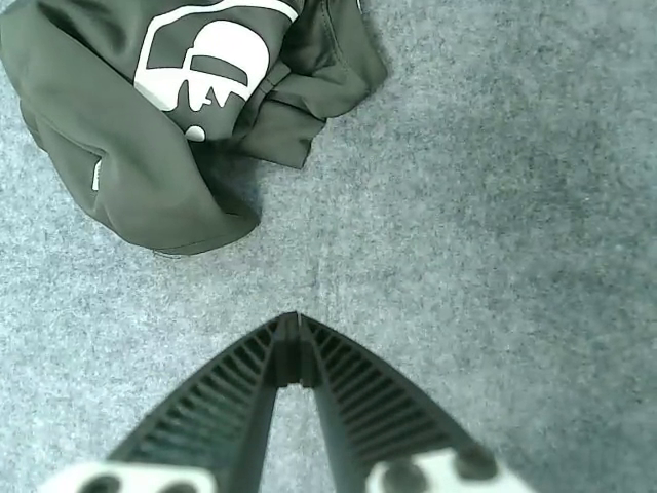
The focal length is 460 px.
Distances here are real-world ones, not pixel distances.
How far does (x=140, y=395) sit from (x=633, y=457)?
0.28m

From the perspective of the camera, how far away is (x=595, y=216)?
0.816 ft

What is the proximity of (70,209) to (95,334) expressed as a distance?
0.08m

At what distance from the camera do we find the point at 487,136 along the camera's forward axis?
0.832ft

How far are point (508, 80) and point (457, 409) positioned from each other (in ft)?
0.60

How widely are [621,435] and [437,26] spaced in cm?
24.4

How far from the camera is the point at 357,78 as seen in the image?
24.2 centimetres

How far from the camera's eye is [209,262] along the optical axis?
0.901 feet

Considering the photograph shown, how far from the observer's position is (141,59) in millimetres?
223

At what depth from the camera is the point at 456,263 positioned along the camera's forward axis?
258mm

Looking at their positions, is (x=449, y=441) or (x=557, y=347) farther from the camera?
(x=557, y=347)

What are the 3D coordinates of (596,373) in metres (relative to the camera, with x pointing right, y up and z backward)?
(0.146, -0.068, -0.252)

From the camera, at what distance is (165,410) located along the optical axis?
90 mm

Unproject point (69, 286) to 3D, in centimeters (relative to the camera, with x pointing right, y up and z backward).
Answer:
(-15.8, -2.3, -28.7)

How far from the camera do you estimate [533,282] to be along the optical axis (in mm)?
254

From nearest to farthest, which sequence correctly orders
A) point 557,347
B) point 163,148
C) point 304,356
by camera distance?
point 304,356
point 163,148
point 557,347

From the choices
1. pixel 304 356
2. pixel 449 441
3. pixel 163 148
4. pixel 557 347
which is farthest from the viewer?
pixel 557 347

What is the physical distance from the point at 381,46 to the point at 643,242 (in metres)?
0.18

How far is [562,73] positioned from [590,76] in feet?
0.05

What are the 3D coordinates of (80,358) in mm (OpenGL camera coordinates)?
(-152, -68, -287)

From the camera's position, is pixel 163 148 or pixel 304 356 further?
pixel 163 148

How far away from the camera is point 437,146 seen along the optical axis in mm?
257

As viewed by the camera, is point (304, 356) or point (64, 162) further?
point (64, 162)
